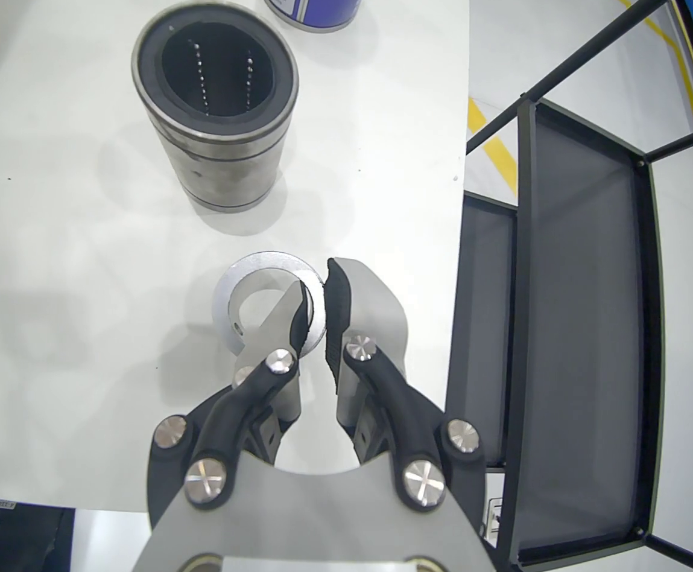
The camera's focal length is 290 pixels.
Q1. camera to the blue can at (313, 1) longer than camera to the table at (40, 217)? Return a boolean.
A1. true

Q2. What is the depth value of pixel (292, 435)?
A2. 15.1cm

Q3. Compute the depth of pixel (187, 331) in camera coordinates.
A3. 13.8cm

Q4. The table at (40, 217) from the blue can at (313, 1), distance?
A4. 18.2cm

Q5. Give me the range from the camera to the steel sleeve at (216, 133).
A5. 8.3cm

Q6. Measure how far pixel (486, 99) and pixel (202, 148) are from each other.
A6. 138.0cm

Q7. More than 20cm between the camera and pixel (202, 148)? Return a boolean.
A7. false

